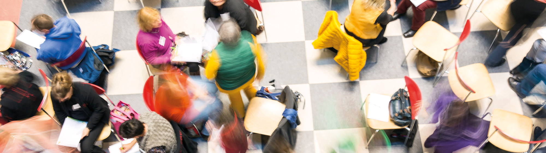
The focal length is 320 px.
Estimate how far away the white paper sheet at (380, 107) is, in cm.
328.1
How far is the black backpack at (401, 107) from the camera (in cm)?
314.5
